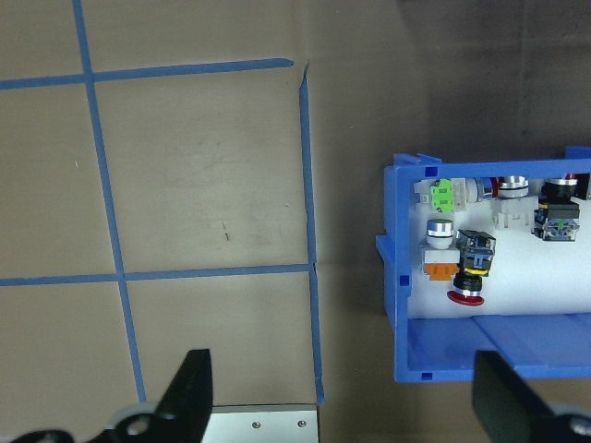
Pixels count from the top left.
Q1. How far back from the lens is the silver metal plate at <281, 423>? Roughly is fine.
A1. That's 0.57 m.

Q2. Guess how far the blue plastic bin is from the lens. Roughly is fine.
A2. The camera is 0.44 m from the blue plastic bin.

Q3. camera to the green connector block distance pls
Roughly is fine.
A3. It's roughly 0.43 m from the lens.

